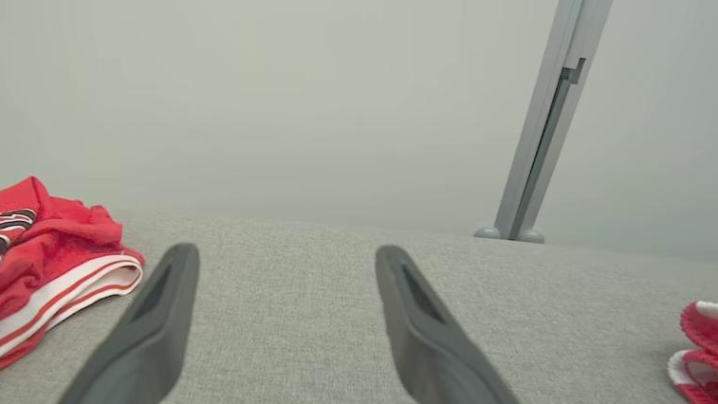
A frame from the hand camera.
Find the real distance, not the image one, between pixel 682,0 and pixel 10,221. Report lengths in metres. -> 0.771 metres
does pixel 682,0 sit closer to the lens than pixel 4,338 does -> nope
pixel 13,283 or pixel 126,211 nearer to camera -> pixel 13,283
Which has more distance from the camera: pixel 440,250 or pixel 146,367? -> pixel 440,250
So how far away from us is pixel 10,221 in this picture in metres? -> 0.286 metres
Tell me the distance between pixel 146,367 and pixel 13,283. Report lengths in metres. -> 0.223 metres
